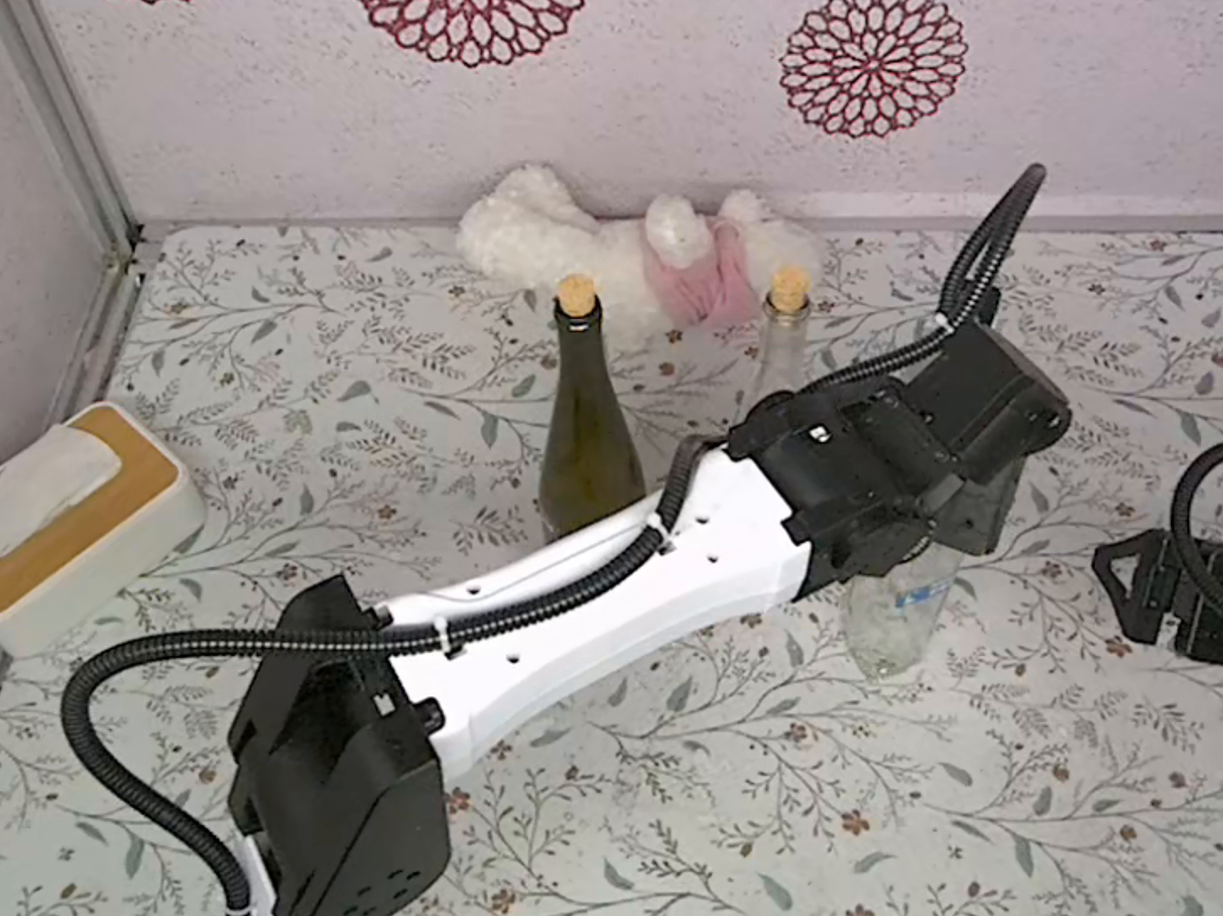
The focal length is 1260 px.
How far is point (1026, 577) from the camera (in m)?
0.993
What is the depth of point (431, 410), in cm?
109.5
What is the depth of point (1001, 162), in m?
1.235
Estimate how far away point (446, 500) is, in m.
1.042
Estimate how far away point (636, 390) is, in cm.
111.9
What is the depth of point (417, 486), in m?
1.052
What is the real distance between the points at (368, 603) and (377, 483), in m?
0.569
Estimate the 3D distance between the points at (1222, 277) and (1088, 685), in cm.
46.6
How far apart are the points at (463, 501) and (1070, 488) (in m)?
0.507
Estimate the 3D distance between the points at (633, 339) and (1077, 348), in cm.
40.6
